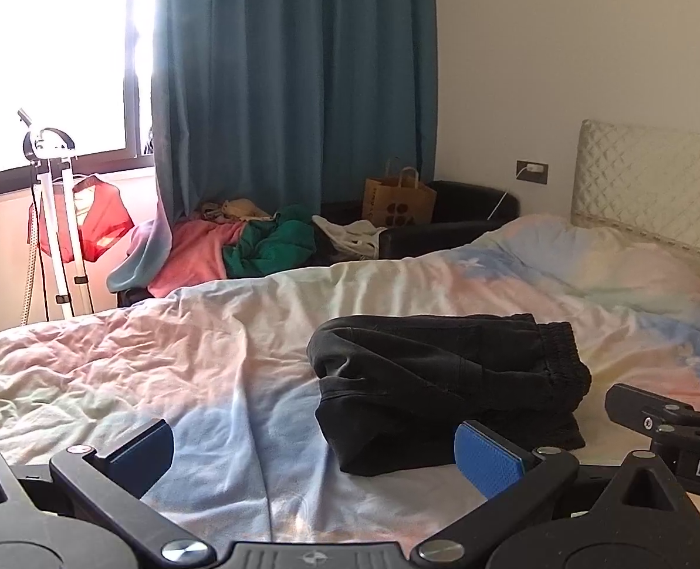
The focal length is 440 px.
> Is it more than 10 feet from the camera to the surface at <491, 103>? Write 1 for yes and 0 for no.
0
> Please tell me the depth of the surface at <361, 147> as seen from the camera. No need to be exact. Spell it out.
Seven feet
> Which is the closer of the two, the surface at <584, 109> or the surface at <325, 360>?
The surface at <325, 360>
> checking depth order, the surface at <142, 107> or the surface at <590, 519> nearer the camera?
The surface at <590, 519>
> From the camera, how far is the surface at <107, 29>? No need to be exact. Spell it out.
Five feet
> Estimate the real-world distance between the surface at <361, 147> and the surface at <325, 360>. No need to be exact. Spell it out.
Six feet
